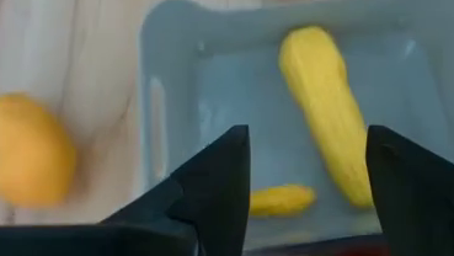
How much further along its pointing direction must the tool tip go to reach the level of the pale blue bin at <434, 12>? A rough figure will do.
7 in in the pointing direction.

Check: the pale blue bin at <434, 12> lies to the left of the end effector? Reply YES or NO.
NO

